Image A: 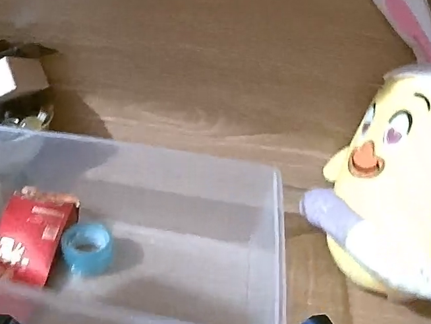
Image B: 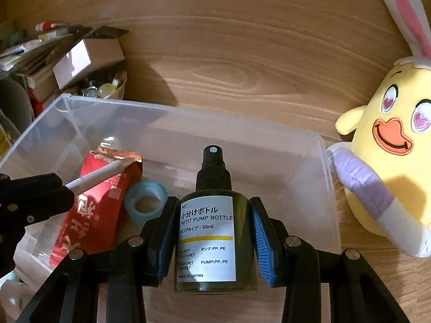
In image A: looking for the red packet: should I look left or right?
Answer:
left
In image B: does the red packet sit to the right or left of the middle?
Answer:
left
